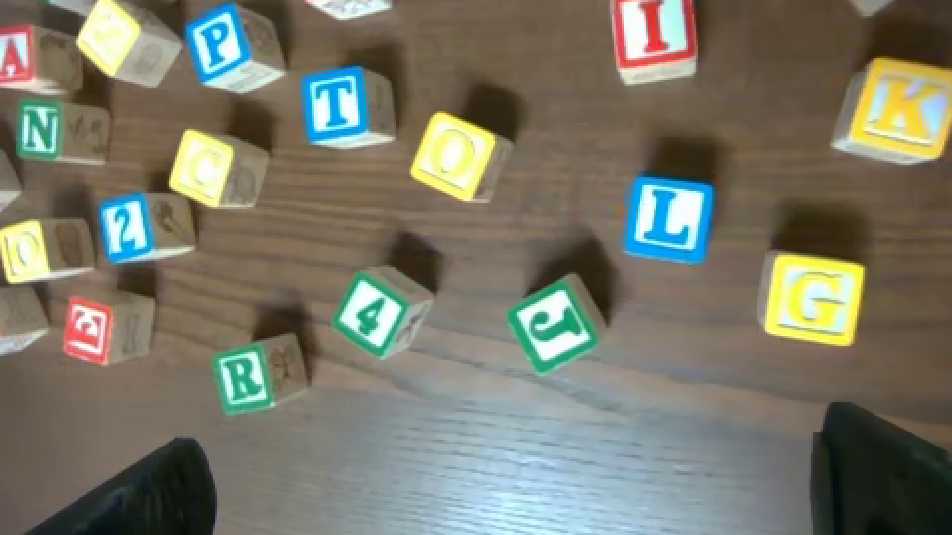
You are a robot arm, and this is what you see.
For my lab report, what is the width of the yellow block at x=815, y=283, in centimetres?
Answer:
3.1 cm
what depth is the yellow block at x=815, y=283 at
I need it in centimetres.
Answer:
23.2 cm
